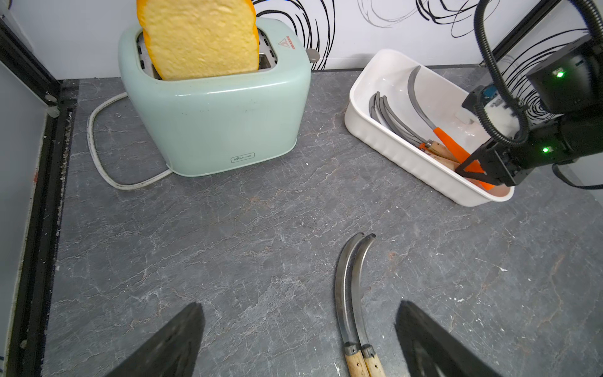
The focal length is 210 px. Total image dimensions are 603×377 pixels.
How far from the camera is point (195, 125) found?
254 mm

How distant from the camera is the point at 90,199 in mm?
311

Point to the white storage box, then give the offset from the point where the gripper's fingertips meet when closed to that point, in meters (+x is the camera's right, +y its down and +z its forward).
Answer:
[407,164], offset (0.217, -0.100, 0.329)

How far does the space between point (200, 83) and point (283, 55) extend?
11.3cm

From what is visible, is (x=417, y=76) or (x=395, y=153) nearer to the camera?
(x=395, y=153)

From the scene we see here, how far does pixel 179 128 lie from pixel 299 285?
25.9cm

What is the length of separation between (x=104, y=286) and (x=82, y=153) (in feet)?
0.672

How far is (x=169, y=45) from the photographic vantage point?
198mm

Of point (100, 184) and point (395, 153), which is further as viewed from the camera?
point (395, 153)

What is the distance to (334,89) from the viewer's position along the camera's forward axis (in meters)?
0.514

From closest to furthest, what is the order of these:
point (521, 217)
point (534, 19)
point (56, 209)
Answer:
point (56, 209) → point (521, 217) → point (534, 19)

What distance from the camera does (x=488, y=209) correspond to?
1.496ft

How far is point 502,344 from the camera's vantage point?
345mm

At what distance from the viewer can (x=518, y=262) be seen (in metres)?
0.415

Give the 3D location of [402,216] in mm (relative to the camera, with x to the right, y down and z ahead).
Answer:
(198, 47, 405)

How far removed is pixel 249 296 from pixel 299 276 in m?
0.077

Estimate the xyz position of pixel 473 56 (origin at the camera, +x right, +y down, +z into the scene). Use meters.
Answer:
(0.580, -0.417, 0.702)

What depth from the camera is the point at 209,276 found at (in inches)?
11.84
